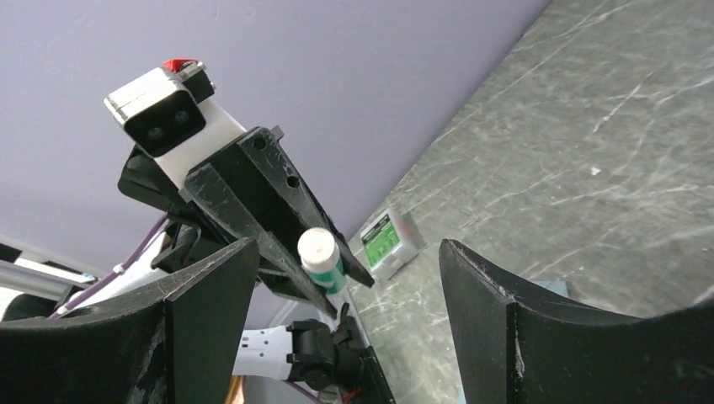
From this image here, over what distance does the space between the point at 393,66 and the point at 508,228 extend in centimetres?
36.8

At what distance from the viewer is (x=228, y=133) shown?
0.249 meters

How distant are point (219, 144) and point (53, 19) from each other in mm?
508

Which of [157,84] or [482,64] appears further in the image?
[482,64]

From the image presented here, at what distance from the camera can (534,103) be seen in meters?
0.615

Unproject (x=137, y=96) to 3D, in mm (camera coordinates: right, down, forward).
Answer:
(-130, -60, 208)

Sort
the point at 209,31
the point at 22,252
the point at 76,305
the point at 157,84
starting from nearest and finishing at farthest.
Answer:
the point at 157,84
the point at 76,305
the point at 209,31
the point at 22,252

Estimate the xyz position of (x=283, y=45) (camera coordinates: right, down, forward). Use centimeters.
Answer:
(-13.7, -26.3, 61.9)

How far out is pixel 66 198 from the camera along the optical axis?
651 millimetres

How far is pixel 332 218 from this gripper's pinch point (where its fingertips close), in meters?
0.665

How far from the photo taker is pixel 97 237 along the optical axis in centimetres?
69.8

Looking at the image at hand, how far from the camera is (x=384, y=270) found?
66.3 cm

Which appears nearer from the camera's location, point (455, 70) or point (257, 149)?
point (257, 149)

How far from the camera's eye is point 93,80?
57.6cm

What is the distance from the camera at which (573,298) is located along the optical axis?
433 millimetres

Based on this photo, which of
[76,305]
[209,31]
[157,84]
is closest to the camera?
[157,84]

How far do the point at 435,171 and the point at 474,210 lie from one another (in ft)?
0.481

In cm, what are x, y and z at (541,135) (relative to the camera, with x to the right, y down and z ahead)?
(28.2, -10.3, 57.5)

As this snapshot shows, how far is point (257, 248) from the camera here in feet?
0.487

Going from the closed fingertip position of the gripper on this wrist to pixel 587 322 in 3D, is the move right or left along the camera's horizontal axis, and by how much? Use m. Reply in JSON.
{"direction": "right", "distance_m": 0.038}

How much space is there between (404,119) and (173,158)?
1.875 feet

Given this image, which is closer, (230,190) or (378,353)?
(230,190)

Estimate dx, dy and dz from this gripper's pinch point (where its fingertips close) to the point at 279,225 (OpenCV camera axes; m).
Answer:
(-0.048, -0.002, 0.082)

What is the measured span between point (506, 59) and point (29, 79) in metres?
0.822

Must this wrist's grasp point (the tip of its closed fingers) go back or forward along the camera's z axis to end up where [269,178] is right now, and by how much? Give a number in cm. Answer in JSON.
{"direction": "forward", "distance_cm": 8.2}

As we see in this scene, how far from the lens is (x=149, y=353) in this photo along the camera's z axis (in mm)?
73

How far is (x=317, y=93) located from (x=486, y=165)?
33.2 cm
